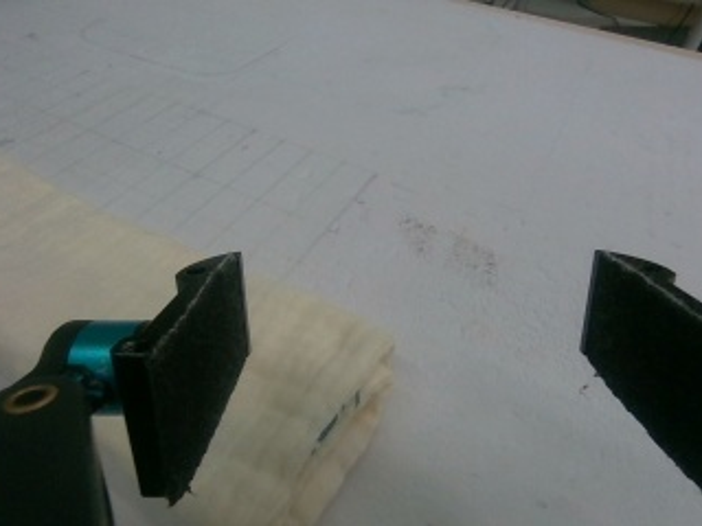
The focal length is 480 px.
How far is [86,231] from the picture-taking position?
188 millimetres

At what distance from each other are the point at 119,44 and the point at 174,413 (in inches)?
13.97

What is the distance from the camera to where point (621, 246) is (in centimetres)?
21.3

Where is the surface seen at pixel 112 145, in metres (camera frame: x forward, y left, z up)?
(0.259, 0.128, 0.063)

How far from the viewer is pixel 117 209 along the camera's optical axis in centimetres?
22.3

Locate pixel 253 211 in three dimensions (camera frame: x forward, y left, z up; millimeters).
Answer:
(225, 45, 24)

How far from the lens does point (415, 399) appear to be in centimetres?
16.1

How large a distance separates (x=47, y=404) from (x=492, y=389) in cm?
13.7

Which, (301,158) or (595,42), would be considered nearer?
(301,158)

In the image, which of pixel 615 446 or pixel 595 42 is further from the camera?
pixel 595 42

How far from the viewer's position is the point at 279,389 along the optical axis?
0.143 metres

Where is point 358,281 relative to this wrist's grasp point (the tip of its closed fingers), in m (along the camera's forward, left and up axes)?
(0.084, 0.009, -0.001)

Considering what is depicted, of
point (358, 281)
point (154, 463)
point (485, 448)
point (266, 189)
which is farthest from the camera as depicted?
point (266, 189)

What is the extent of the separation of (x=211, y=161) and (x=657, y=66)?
0.327m

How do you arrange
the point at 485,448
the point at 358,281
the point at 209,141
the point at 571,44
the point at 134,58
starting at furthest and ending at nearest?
the point at 571,44
the point at 134,58
the point at 209,141
the point at 358,281
the point at 485,448

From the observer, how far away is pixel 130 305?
0.161m

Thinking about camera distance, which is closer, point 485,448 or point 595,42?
point 485,448

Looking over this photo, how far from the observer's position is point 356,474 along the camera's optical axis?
0.144m

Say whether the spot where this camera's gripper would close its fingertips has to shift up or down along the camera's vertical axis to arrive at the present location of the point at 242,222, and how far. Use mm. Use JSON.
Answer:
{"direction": "up", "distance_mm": 25}

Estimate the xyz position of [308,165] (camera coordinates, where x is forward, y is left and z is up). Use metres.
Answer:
(0.249, 0.022, 0.051)

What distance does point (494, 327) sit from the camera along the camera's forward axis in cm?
18.2

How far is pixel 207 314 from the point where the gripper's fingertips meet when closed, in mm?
46

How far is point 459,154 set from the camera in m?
0.260

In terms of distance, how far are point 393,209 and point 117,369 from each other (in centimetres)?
17.4

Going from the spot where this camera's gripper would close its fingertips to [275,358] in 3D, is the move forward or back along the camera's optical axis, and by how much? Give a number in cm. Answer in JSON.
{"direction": "forward", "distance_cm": 3.9}

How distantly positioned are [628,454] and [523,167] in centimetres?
15.3

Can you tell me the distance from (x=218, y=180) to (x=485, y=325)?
146mm
